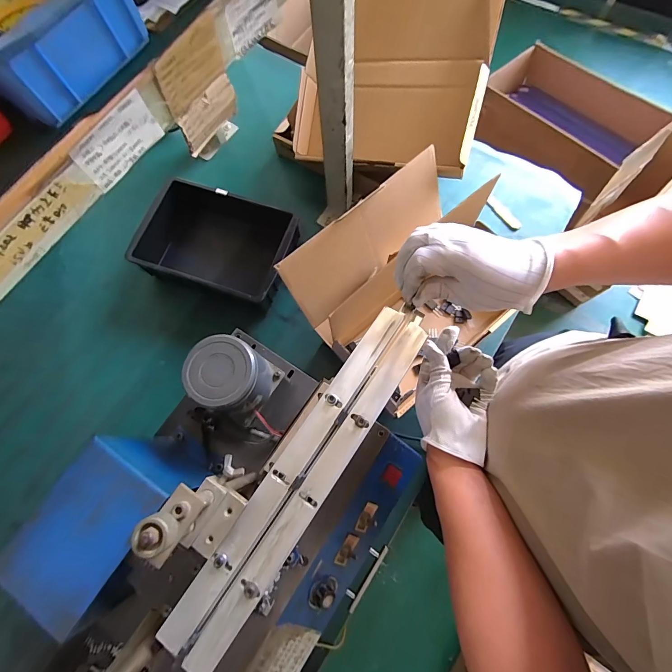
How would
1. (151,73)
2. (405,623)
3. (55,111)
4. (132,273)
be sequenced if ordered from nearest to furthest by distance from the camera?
(55,111), (151,73), (132,273), (405,623)

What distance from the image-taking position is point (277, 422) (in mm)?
463

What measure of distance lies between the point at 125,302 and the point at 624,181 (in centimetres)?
139.8

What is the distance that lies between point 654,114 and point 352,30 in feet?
3.545

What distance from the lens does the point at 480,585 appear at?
11.70 inches

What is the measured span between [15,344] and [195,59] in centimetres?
71.8

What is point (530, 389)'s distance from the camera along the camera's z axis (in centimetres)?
35.1

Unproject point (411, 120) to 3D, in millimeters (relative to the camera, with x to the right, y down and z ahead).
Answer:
(146, -417, 672)

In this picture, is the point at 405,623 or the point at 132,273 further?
the point at 405,623

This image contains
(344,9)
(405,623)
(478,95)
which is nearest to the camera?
(344,9)

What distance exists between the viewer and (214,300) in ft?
2.325

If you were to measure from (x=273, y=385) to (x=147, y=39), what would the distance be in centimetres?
34.9

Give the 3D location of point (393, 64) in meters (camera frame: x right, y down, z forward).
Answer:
(0.107, -0.509, 0.650)

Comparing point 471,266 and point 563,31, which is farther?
point 563,31

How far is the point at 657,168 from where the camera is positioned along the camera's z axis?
4.431 feet

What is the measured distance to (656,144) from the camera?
0.960m

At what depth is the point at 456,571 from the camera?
12.37 inches

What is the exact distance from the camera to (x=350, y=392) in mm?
342

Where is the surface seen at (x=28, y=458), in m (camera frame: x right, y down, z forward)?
(-0.582, 0.232, 0.658)

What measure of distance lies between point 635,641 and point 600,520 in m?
0.065

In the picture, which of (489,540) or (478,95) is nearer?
(489,540)

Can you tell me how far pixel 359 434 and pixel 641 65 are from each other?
272.7cm

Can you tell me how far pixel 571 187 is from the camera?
0.778 m
